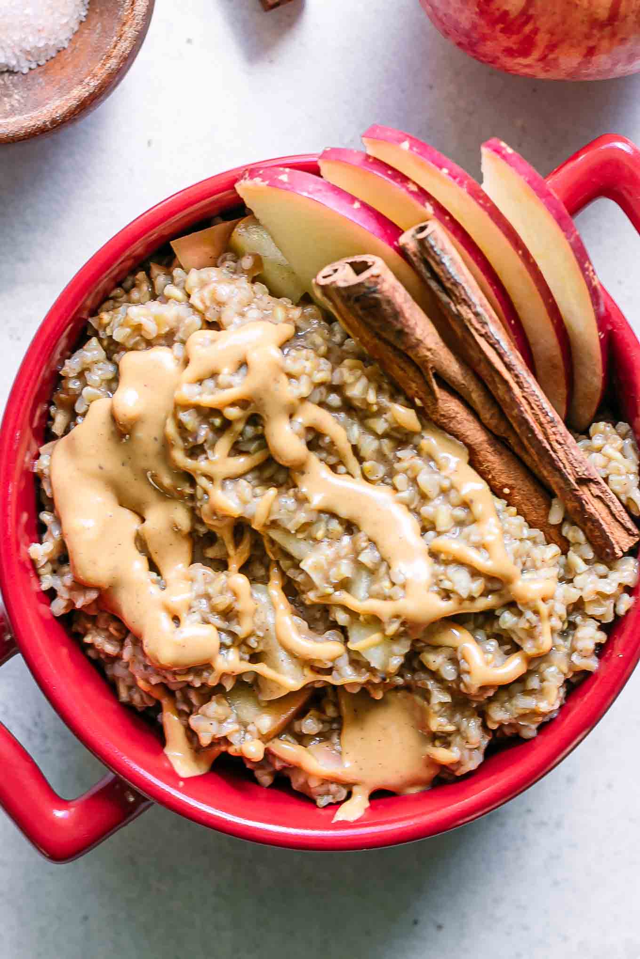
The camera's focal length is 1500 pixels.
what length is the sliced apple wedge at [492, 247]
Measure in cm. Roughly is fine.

Roughly 6 centimeters.

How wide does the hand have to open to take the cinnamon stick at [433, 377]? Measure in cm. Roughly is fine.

Roughly 1 centimeter.

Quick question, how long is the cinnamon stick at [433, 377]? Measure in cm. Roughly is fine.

Roughly 7 centimeters.

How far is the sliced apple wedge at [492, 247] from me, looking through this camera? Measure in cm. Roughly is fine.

Roughly 28 centimeters.

